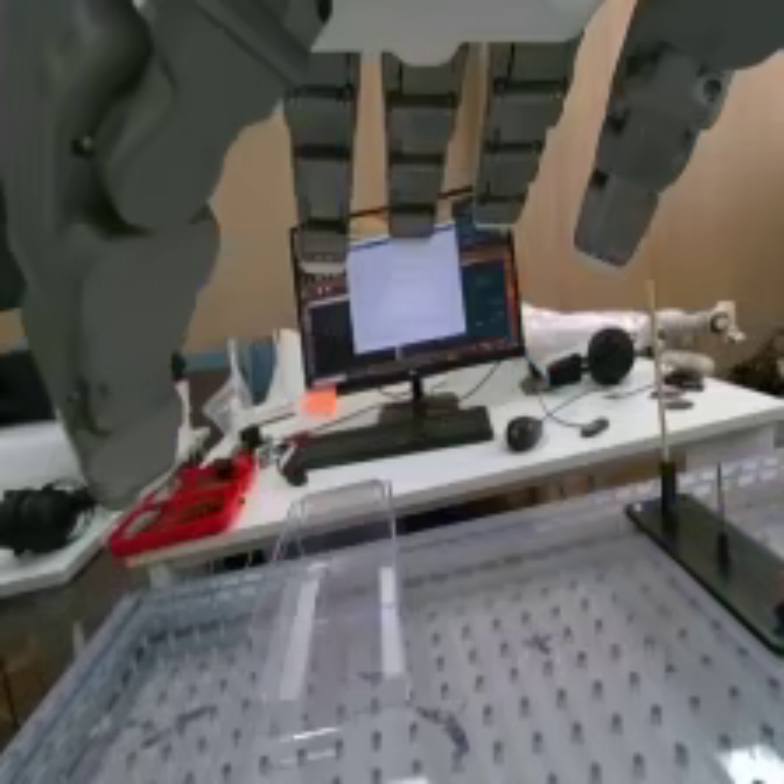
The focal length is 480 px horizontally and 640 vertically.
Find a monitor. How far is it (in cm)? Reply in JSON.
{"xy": [446, 299], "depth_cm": 114.3}
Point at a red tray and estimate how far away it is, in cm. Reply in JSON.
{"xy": [204, 502], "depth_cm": 88.2}
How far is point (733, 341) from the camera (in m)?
2.583
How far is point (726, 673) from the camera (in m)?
0.302
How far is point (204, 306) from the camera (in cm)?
270.1
